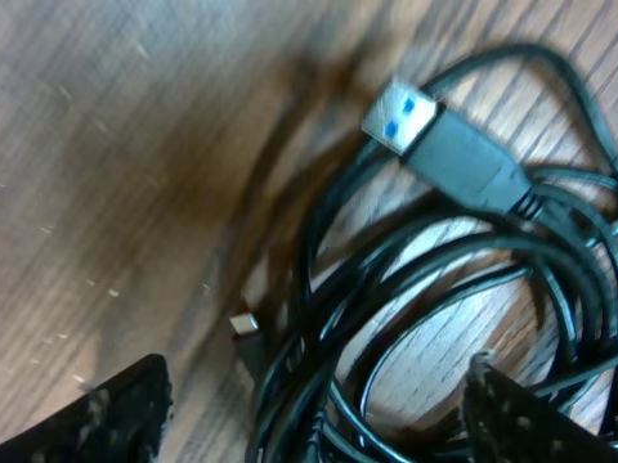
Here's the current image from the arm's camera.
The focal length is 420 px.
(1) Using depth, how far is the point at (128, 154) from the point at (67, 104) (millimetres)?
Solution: 18 mm
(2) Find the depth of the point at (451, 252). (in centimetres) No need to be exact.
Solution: 13 cm
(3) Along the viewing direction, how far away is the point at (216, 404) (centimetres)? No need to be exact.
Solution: 14 cm
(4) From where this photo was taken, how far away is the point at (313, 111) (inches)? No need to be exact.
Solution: 5 in
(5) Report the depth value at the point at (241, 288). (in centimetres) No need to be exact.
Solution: 13 cm
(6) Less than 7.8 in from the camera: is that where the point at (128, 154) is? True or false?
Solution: True
